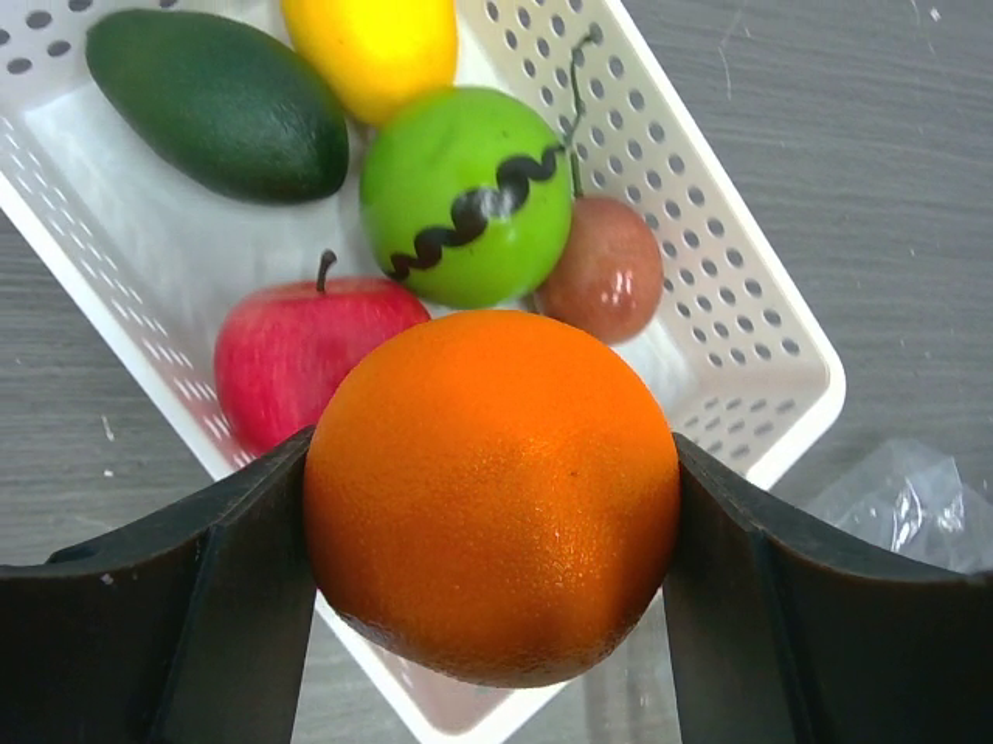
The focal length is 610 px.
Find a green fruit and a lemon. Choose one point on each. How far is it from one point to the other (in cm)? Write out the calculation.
Green fruit: at (219, 96), depth: about 20.6 cm
Lemon: at (380, 53), depth: about 22.5 cm
Offset across the image: about 5.7 cm
Depth offset = 22.5 - 20.6 = 1.9 cm
Straight-line distance = sqrt(offset across the image^2 + depth offset^2) = sqrt(5.7^2 + 1.9^2) = 6.0 cm
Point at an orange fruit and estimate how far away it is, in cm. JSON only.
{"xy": [491, 476], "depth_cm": 9.9}
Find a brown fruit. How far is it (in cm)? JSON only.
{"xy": [601, 287], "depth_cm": 25.1}
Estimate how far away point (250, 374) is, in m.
0.191
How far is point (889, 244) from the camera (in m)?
0.367
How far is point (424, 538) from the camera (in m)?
0.098
